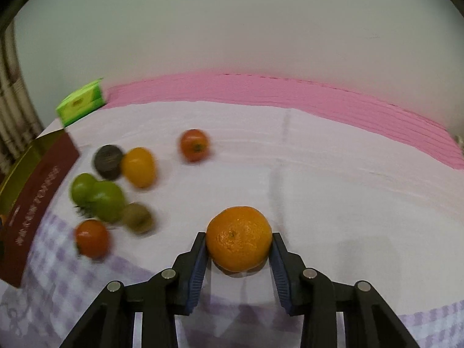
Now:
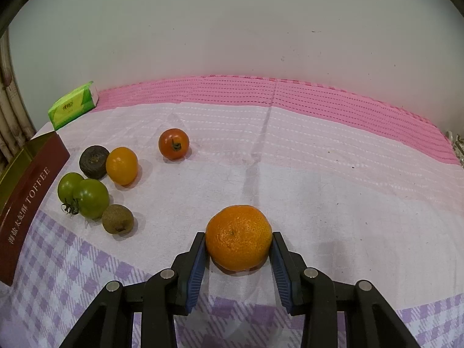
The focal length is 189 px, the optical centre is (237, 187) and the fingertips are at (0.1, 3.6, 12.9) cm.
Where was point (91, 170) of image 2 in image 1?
[105, 170]
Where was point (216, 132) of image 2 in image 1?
[236, 133]
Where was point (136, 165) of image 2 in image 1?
[154, 166]
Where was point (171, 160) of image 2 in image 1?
[192, 162]
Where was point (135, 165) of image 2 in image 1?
[154, 166]
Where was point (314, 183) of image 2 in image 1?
[333, 187]
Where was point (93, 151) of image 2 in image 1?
[107, 150]
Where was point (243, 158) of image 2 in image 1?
[266, 161]
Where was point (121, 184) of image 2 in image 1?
[139, 185]
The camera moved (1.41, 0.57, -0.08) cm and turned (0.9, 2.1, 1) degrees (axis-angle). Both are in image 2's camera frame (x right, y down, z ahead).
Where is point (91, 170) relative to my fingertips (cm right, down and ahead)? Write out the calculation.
In image 1: (105, 170)
Lens distortion: too large to triangulate
Depth ≈ 15.7 cm
Right of the camera ≈ -15.6 cm
Down from the camera ≈ -1.9 cm
From the fingertips = (right, down, depth) − fingertips = (-15.6, -1.9, 15.7) − (0.1, 3.6, 12.9) = (-15.7, -5.5, 2.8) cm
If I closed now, would that point be between the fingertips? no
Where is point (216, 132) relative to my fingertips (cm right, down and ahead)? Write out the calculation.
In image 1: (236, 133)
Lens distortion: small
Without the rotation = (236, 133) rotated by (-0.9, -2.1, -1) degrees = (228, 136)
Parallax in x = 228 − 216 = 12 px
Pixels from centre = 228 − 237 = -9 px
Depth = (focal length × move right − pixels from centre × move ahead) ÷ parallax = (189 × 1.41 − (-9) × (-0.08)) ÷ 12 = (266.49 − 0.72) ÷ 12 = 265.77 ÷ 12 = 22.1 cm
Right of the camera ≈ -2.6 cm
Down from the camera ≈ -6.7 cm
From the fingertips = (right, down, depth) − fingertips = (-2.6, -6.7, 22.1) − (0.1, 3.6, 12.9) = (-2.7, -10.3, 9.2) cm
If I closed now, would that point be between the fingertips? no
